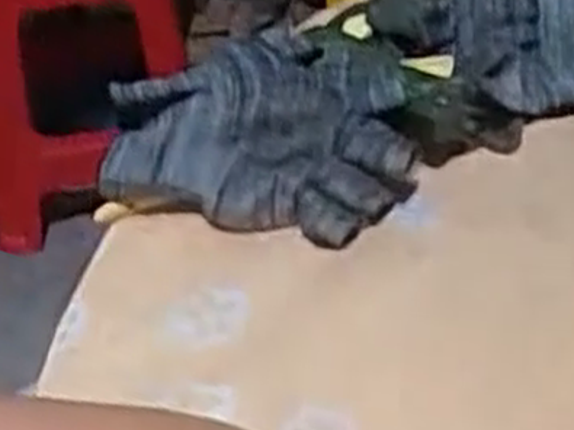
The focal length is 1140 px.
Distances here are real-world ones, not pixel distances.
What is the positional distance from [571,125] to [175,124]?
20.7 cm

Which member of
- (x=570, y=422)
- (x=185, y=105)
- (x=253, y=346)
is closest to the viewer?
(x=570, y=422)

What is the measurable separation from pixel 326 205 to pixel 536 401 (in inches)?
5.18

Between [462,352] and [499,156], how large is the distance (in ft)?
0.42

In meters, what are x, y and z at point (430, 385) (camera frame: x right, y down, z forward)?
(0.057, 0.067, 0.446)

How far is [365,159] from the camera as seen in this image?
20.18 inches

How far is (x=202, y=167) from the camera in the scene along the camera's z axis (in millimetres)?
513

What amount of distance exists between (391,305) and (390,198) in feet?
0.18

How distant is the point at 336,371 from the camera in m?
0.46

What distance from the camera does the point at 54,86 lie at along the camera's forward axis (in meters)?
1.58

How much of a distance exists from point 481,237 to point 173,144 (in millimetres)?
144

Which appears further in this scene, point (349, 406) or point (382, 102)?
point (382, 102)

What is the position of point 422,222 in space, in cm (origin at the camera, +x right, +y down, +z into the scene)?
(6.2, 0.4, 51.9)

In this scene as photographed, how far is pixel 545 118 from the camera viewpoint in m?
0.58

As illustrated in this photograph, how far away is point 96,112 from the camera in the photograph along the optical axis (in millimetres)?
1579

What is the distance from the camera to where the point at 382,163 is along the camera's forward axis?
508 mm

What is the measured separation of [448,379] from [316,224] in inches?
3.96

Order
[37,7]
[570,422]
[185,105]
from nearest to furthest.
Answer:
[570,422], [185,105], [37,7]

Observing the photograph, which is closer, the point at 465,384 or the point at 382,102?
the point at 465,384

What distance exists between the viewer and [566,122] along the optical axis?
0.58 metres

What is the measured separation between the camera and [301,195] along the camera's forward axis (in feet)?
1.67

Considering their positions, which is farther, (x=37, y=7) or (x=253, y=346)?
(x=37, y=7)

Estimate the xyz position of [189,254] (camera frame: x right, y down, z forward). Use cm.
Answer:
(-4.4, 1.8, 51.7)
